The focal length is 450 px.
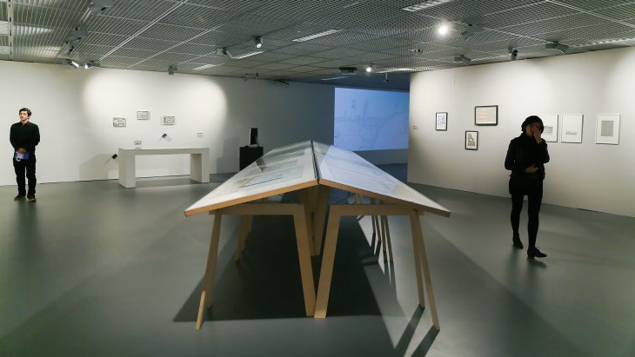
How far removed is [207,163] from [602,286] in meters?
8.84

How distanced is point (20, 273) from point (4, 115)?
7.49 metres

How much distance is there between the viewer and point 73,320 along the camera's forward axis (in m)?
3.11

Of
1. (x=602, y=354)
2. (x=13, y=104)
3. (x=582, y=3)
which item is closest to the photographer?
(x=602, y=354)

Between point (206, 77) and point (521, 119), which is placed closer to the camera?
point (521, 119)

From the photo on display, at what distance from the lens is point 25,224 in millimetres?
6105

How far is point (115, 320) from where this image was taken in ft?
10.3

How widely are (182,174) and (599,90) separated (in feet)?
32.4

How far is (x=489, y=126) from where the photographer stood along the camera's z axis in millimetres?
9500

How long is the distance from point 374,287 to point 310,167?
1.21 meters

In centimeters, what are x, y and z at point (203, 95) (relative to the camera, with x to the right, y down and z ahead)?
(-319, -235, 1261)

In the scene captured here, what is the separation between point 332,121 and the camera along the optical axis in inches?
615

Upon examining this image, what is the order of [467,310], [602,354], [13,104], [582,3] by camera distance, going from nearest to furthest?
[602,354]
[467,310]
[582,3]
[13,104]

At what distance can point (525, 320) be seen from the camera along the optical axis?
3.22m

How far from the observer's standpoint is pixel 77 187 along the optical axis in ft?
32.4

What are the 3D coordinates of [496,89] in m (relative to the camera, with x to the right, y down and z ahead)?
(3.70, -1.85, 9.28)

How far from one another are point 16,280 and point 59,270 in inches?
14.4

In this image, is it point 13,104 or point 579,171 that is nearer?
point 579,171

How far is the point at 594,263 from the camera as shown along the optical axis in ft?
15.4

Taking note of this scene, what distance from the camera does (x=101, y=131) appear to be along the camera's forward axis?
11123 millimetres

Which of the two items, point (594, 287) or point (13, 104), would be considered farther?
point (13, 104)

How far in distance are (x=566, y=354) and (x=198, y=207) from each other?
2.43m

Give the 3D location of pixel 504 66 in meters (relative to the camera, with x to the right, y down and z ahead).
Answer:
(3.78, -2.27, 9.09)
